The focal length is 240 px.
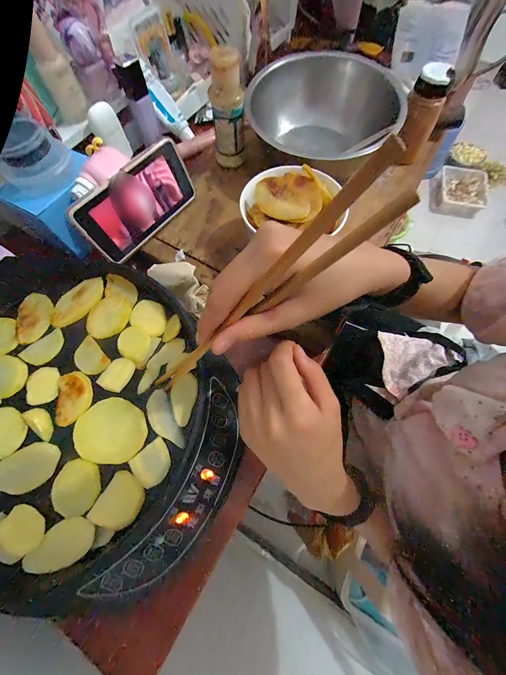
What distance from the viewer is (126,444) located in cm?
24.6

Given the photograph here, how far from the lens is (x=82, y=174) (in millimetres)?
301

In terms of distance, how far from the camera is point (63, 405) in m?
0.258

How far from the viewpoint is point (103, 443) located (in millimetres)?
245

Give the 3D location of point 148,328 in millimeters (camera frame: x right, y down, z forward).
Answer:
(-125, -11, 292)

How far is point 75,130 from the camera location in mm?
371

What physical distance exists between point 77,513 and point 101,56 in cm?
59.8

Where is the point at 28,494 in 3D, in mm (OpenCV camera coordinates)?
(-216, 151, 232)

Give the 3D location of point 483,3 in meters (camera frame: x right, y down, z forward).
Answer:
(0.391, -0.567, 0.420)

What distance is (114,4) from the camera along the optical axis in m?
0.399

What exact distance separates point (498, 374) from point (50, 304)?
1.602 feet

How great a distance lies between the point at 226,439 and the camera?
249 mm

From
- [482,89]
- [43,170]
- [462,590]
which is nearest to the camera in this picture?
[462,590]

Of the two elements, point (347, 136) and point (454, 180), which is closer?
point (347, 136)

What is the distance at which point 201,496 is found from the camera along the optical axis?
229 millimetres

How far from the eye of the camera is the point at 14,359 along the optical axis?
0.909ft

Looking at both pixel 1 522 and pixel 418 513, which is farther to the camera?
pixel 1 522

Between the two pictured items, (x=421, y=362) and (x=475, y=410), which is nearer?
(x=475, y=410)

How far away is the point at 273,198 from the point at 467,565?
0.346 metres

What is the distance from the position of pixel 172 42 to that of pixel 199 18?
0.068 m

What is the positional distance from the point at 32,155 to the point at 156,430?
37.2 centimetres

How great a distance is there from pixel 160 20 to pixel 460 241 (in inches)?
71.63

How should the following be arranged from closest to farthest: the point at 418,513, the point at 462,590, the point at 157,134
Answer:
the point at 462,590 < the point at 418,513 < the point at 157,134
